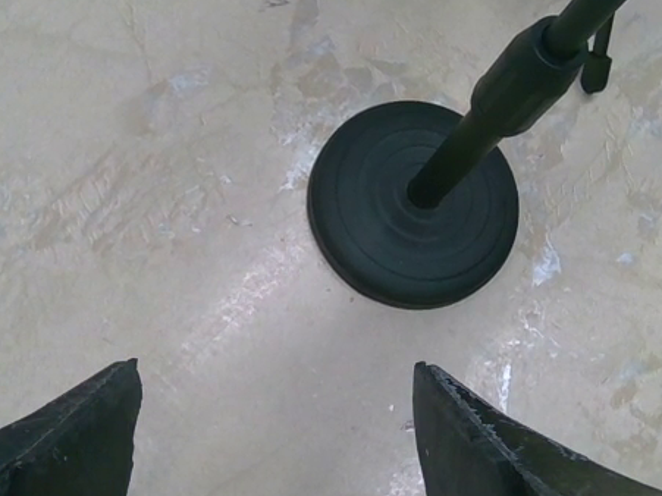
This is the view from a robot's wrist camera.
<question>What's nearer the camera in this picture, the spot at (593, 69) or the spot at (373, 259)?</question>
<answer>The spot at (373, 259) is closer.</answer>
<question>Estimate how far from the lens the spot at (419, 22) is. Roughly is fine.</question>
<answer>It's 37cm away.</answer>
<question>Calculate the distance from the spot at (281, 78) to the spot at (373, 259). Roughly is fine.</question>
<answer>The distance is about 11cm.</answer>
<question>Range to the spot at (281, 78)? Roughly is fine.</question>
<answer>Roughly 34cm.</answer>
<question>Compute the depth of the spot at (495, 294) in camera coordinates. Roughly is fine.</question>
<answer>33cm from the camera.</answer>
<question>Which has the lower depth value, the spot at (292, 330) or the spot at (633, 9)?</question>
<answer>the spot at (292, 330)</answer>
